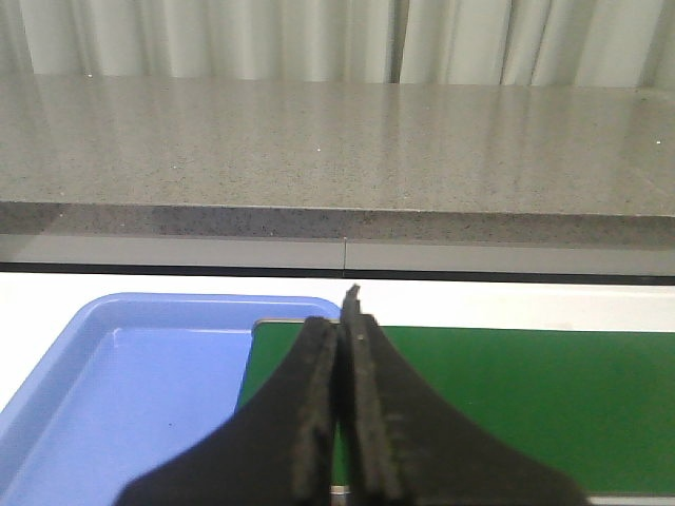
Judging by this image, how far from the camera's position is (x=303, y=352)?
0.095m

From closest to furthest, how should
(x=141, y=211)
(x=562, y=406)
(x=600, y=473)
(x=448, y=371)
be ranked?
(x=600, y=473), (x=562, y=406), (x=448, y=371), (x=141, y=211)

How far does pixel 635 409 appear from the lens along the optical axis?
0.359 m

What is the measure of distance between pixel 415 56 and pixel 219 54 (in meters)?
0.432

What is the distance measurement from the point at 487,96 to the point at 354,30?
31.4 centimetres

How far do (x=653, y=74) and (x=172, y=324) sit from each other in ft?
3.759

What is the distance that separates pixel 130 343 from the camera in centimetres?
51.3

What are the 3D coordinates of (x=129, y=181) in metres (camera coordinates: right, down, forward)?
(-0.254, -0.058, 0.632)

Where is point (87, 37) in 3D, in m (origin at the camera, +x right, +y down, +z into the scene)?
(-0.539, -0.413, 1.119)

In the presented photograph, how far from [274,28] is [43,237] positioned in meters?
0.709

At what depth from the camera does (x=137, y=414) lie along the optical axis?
43.4cm

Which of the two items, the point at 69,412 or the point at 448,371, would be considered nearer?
the point at 448,371

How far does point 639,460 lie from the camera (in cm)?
32.3

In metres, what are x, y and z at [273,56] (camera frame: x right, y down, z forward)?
(-0.143, -0.382, 1.145)

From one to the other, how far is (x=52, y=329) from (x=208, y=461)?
55.2 centimetres

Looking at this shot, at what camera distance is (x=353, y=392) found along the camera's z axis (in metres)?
0.086

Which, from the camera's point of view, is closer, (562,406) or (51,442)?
(562,406)

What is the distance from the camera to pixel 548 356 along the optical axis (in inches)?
16.03

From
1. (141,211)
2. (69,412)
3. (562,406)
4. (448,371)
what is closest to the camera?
(562,406)

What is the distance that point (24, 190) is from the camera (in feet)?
1.986

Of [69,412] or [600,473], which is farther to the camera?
[69,412]

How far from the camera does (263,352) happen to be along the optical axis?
1.333 ft

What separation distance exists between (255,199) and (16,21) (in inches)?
34.22
